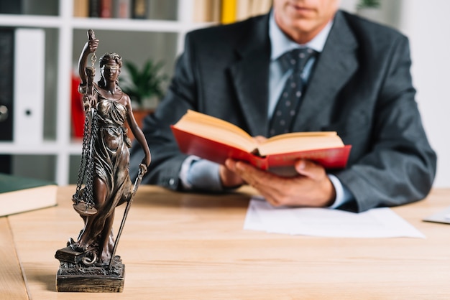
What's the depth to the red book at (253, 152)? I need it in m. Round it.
1.78 m
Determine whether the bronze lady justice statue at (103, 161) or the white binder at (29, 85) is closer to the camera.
the bronze lady justice statue
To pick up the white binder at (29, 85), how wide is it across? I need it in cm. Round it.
8 cm
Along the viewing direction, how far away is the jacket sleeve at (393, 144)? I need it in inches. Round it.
82 in
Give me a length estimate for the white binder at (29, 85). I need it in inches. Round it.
12 in
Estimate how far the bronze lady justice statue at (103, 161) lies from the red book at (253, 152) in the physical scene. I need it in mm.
518 mm
